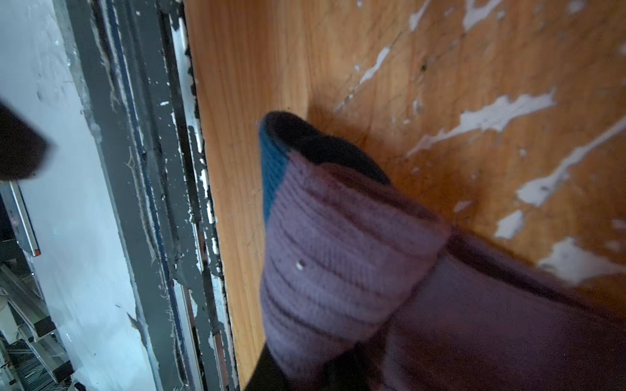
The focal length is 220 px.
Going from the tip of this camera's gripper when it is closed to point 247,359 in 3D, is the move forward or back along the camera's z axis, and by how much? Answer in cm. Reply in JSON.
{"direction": "forward", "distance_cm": 5.4}

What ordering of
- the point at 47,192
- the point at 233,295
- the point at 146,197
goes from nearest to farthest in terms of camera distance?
the point at 233,295 < the point at 146,197 < the point at 47,192

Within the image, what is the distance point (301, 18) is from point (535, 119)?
8.1 centimetres

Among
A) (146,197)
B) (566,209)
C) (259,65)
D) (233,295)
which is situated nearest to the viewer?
(566,209)

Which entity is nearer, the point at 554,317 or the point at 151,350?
the point at 554,317

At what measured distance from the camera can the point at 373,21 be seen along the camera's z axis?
0.073 m

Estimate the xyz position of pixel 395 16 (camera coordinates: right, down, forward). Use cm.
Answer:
(2.8, -5.1, 7.0)

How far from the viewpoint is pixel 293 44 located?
0.284 feet

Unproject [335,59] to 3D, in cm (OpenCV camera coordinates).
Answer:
(1.1, -4.5, 8.1)

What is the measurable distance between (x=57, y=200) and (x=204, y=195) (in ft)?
0.849

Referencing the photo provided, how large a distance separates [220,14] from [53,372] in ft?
2.378

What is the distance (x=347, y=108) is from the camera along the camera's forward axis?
0.083 metres

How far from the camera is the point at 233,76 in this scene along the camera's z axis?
4.04 inches

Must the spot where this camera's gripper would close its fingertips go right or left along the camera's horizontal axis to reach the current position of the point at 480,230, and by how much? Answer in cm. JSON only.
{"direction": "right", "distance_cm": 5.8}

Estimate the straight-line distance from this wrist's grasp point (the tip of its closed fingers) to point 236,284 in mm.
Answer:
60

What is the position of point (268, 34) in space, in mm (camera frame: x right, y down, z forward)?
(-15, -60, 90)

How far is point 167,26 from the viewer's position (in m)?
0.120

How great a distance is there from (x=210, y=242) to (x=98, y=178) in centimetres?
13.5

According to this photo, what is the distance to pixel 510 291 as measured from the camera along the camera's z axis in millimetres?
64

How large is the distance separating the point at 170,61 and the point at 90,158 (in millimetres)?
135

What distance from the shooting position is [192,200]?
0.144 metres

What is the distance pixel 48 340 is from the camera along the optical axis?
44.9 cm

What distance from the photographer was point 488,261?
0.069m

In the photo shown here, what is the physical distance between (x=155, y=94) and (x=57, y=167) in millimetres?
199

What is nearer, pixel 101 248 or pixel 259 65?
pixel 259 65

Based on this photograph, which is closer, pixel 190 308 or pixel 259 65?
pixel 259 65

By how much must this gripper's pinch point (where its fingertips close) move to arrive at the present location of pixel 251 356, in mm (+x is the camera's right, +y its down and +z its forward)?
(-35, 54, 52)
